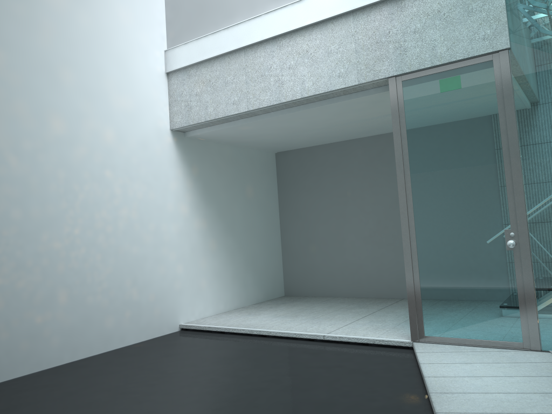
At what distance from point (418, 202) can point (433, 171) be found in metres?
0.26

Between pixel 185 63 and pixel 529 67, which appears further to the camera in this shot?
pixel 185 63

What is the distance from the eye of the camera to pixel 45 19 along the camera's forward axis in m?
4.03

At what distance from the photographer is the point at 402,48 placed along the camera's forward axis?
3.70 metres

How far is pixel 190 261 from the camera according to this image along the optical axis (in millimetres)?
5164

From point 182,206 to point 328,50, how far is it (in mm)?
2269

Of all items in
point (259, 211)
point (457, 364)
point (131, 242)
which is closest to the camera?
point (457, 364)

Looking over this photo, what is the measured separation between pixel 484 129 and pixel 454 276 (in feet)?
3.52

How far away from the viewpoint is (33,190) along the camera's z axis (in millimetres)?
3801

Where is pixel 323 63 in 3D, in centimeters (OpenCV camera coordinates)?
(40, -108, 409)

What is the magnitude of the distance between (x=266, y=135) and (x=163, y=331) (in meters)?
2.39

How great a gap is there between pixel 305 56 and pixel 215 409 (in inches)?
114

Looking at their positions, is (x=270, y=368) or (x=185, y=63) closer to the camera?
(x=270, y=368)

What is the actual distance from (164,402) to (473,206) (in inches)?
95.5

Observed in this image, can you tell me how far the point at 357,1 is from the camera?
3.90 meters

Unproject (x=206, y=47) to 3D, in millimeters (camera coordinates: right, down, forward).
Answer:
(-704, -1446, 4821)

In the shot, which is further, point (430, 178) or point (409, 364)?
point (430, 178)

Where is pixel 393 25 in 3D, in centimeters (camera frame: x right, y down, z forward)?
(92, -129, 375)

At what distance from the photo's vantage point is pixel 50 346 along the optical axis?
3.79 meters

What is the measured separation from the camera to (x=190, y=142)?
5.35 m

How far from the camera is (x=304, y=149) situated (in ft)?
21.3

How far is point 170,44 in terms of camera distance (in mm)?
5171

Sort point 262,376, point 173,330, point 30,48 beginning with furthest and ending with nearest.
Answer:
point 173,330 → point 30,48 → point 262,376
